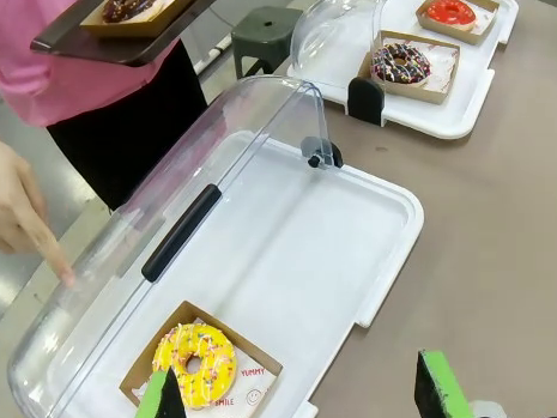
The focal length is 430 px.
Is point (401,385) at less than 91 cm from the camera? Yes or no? Yes.
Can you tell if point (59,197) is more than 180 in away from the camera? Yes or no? No.
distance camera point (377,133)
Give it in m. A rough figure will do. 0.61 m.
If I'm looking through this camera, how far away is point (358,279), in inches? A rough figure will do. 19 in.
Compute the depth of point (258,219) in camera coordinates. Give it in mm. 559 mm.
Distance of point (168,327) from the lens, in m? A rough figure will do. 0.47 m.
